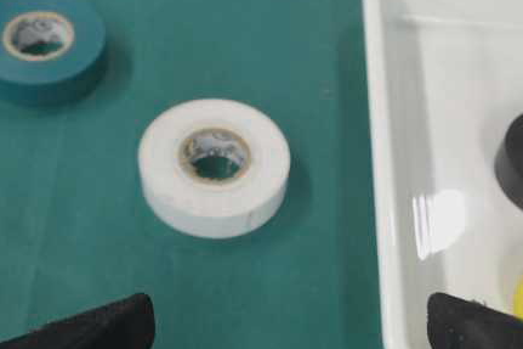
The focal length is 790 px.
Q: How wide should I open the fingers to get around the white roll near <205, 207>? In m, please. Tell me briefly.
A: The physical width of the white roll near <205, 207> comes out to 0.074 m.
